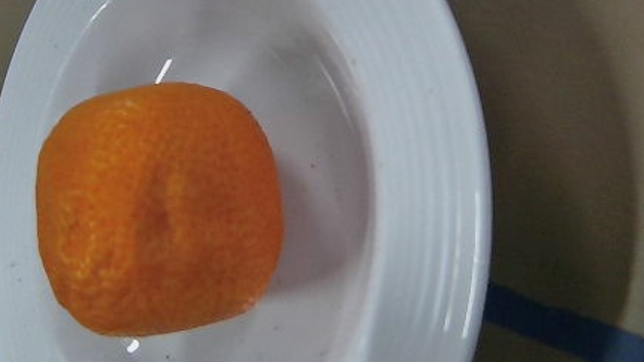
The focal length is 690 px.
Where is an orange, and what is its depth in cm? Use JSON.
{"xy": [160, 193], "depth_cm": 17.1}
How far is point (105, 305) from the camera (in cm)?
17.4
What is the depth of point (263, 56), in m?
0.22
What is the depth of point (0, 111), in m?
0.29
